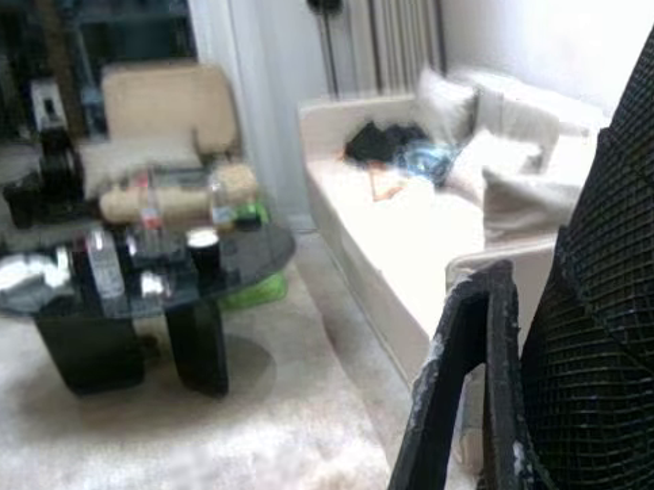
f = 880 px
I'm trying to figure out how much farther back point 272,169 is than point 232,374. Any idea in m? 1.41
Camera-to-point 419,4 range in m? 4.27
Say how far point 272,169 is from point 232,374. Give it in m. 1.61
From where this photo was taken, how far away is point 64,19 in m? 4.35
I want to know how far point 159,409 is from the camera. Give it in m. 2.76
